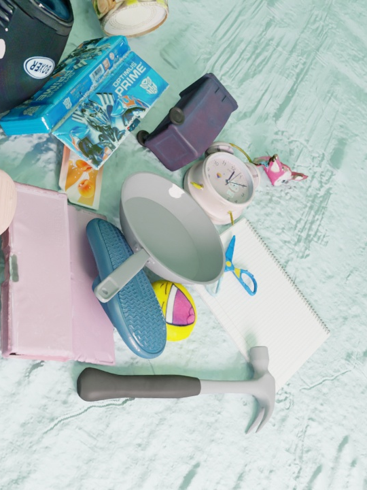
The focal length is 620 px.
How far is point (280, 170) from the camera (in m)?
1.108
